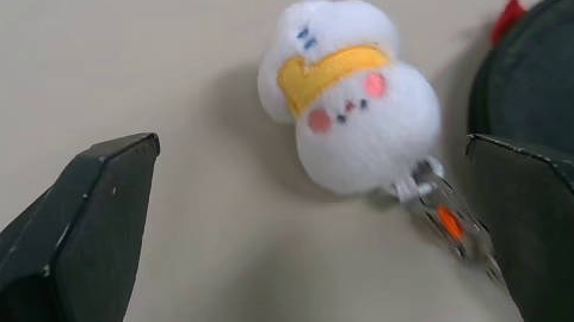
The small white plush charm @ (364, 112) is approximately 4.6 cm in width.
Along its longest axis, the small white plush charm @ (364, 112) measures 8.1 cm.
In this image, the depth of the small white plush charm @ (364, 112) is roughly 15.2 cm.
